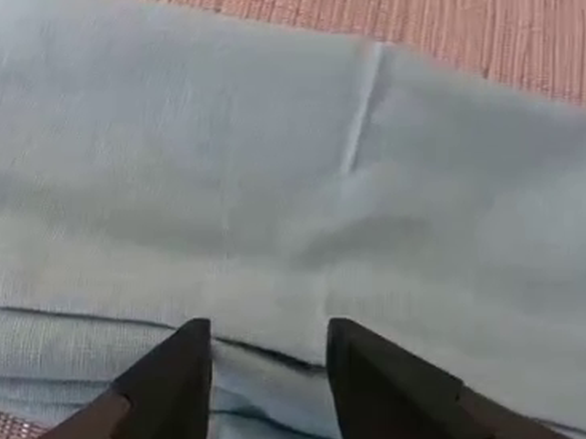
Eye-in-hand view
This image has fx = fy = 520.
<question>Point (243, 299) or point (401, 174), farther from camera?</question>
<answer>point (401, 174)</answer>
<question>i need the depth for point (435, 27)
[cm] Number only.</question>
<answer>22</answer>
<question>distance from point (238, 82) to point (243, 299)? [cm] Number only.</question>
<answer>6</answer>
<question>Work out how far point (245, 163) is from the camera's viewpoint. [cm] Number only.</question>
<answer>15</answer>
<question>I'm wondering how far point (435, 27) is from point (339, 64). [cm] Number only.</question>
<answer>8</answer>
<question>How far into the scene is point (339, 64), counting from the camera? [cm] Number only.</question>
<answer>16</answer>
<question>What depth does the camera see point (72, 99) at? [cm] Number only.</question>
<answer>15</answer>
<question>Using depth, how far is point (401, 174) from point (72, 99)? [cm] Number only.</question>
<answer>10</answer>
